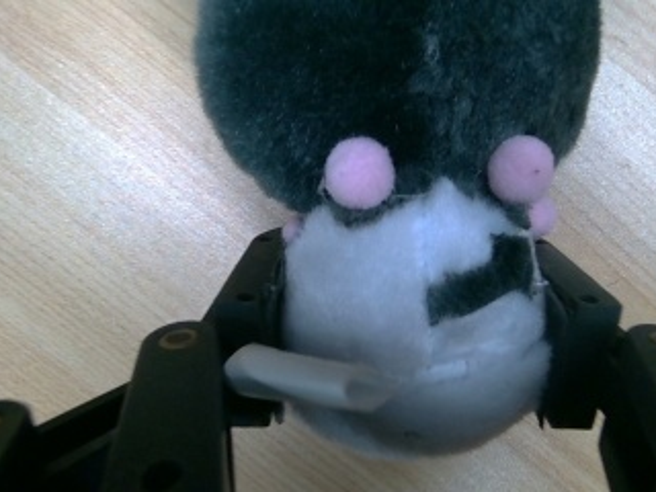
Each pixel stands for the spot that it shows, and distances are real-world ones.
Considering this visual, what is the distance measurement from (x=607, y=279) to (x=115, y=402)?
111mm

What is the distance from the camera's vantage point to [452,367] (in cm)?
6.4

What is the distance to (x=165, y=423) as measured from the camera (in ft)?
0.181

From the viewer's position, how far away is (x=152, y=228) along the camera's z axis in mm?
120

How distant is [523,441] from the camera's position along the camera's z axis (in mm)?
116

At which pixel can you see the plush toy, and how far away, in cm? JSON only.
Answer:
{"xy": [408, 195], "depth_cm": 6.5}

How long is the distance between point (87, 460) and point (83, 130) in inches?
3.39

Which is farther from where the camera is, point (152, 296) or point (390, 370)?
point (152, 296)

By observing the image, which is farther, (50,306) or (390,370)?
(50,306)

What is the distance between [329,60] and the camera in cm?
6.1

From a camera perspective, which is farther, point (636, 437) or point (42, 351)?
point (42, 351)

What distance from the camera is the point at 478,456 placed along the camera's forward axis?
0.117 m

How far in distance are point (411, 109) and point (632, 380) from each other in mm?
51

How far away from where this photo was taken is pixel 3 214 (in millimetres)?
125

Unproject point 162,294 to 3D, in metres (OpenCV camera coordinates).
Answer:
(-0.044, 0.013, 0.123)

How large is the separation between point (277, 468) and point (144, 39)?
11.9 centimetres

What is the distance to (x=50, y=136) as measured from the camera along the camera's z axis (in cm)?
12.1

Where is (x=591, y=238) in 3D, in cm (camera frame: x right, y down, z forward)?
(6.6, -0.2, 10.6)
